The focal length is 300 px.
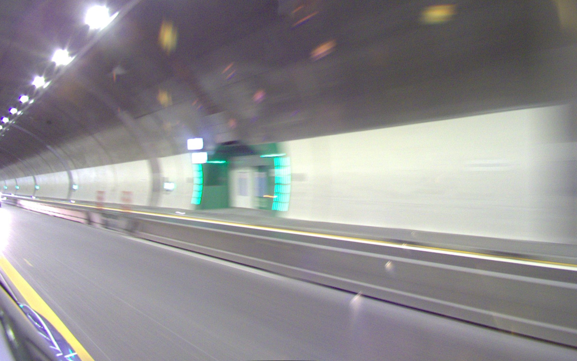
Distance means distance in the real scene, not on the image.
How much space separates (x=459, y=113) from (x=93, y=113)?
20748mm

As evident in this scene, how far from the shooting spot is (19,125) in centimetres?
2813

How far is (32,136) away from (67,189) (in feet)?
21.2

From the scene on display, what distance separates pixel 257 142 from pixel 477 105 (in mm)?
7937

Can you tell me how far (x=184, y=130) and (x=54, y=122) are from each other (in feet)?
52.5

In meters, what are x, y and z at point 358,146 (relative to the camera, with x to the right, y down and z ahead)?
(2.42, -1.05, 9.79)

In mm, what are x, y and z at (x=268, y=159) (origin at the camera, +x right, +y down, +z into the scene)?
(-722, -925, 14133)

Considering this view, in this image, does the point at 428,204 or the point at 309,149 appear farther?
the point at 309,149

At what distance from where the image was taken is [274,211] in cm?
1355

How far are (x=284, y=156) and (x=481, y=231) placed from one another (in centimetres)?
699

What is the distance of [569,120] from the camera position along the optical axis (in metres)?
6.50

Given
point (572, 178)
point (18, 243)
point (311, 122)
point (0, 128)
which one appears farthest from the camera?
point (0, 128)

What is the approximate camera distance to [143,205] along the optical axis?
20.2 metres

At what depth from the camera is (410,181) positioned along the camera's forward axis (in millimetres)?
8801

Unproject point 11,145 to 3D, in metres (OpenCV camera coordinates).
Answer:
(-34.25, -4.19, 37.71)

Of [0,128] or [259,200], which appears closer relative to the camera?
[259,200]

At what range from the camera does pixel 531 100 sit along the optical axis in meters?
6.78

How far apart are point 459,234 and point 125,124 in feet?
61.3

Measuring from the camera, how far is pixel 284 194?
39.2 ft

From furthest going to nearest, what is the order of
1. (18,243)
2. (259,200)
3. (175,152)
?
1. (175,152)
2. (259,200)
3. (18,243)

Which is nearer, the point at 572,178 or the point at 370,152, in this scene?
the point at 572,178

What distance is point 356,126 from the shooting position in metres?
9.66

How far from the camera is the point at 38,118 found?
24565mm
